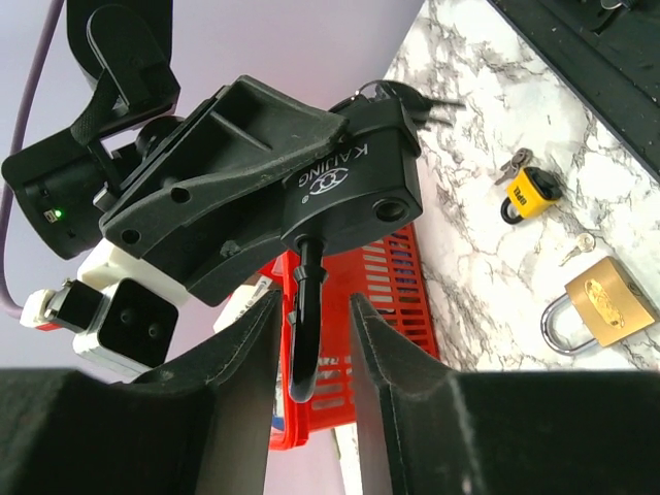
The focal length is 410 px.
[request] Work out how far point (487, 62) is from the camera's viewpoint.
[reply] About 53.3 cm
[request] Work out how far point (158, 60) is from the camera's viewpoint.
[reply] About 23.9 cm
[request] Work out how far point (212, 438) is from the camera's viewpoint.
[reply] About 6.6 cm
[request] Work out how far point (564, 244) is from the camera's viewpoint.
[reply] About 41.2 cm
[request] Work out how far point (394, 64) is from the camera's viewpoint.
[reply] About 74.5 cm
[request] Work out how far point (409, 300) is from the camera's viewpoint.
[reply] About 57.5 cm
